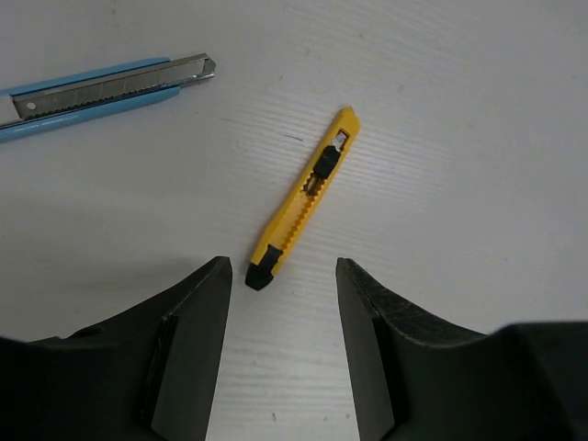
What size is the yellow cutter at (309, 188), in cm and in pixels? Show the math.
Physical size ≈ 10.1 cm
Edges: (249, 286), (355, 115)
Apparent size = sqrt((355 - 249)^2 + (286 - 115)^2) = 201 px
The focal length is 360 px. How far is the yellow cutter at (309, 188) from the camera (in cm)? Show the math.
Depth = focal length * physical size / apparent size = 360 * 10.1 / 201 = 18.1 cm
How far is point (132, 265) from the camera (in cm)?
16.6
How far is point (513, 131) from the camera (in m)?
0.217
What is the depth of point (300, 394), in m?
0.194
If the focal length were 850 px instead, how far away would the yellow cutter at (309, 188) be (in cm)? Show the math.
Depth = focal length * physical size / apparent size = 850 * 10.1 / 201 = 42.7 cm
